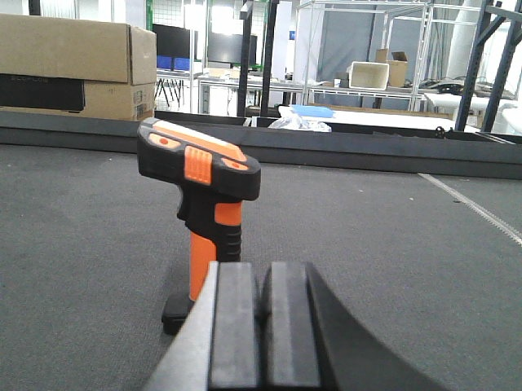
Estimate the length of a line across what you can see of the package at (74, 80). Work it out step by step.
Actual span ≈ 21.9 cm
Endpoints: (72, 116), (79, 21)
Apparent span = √((79 - 72)² + (116 - 21)²) = 95 px
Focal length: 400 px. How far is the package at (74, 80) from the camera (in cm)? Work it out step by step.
Depth = focal length × actual span / apparent span = 400 × 21.9 / 95 = 92.2 cm
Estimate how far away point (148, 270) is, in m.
0.46
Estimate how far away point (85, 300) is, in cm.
39.7
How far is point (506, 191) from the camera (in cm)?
86.4
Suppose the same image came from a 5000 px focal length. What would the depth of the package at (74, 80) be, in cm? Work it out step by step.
Depth = focal length × actual span / apparent span = 5000 × 21.9 / 95 = 1152.6 cm
